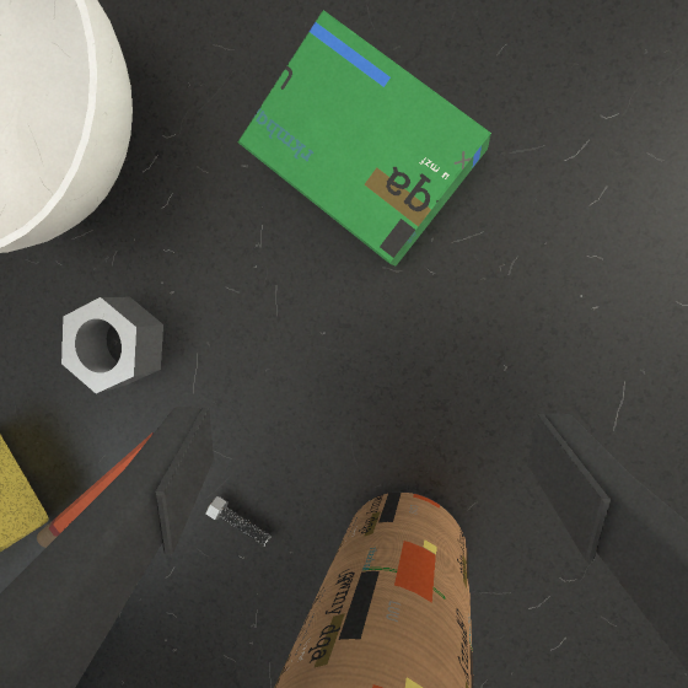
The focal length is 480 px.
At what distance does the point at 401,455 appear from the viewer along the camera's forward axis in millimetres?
210

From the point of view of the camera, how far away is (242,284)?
219 mm

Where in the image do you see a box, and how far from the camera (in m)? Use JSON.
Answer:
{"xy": [364, 139], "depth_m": 0.179}

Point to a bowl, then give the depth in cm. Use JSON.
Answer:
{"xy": [58, 116], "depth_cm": 22.7}

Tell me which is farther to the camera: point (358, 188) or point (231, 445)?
point (231, 445)

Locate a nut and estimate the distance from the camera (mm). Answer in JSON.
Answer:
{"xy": [93, 348], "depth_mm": 230}

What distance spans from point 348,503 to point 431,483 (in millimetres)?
40

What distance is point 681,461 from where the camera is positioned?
18.5 centimetres

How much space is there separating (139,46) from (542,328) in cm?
21.9

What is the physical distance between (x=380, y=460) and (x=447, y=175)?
122 millimetres

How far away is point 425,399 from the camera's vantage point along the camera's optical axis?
8.07 inches

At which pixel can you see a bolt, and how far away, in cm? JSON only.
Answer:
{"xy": [236, 520], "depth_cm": 22.4}

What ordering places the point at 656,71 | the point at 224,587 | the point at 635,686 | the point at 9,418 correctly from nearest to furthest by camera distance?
the point at 656,71 < the point at 635,686 < the point at 224,587 < the point at 9,418

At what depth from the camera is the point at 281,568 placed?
0.751 ft

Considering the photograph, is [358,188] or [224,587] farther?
[224,587]

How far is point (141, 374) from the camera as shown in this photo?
219 millimetres

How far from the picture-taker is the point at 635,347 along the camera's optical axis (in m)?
0.184

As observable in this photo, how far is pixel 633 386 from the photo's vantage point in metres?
0.186

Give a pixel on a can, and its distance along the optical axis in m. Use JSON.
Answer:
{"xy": [390, 603], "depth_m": 0.132}

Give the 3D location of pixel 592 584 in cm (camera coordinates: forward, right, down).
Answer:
(19.7, 10.3, 9.9)

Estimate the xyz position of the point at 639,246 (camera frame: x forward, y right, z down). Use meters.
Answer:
(0.181, 0.112, -0.037)

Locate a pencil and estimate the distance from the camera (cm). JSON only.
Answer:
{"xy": [84, 500], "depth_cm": 24.0}

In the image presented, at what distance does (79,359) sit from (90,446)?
0.180 feet
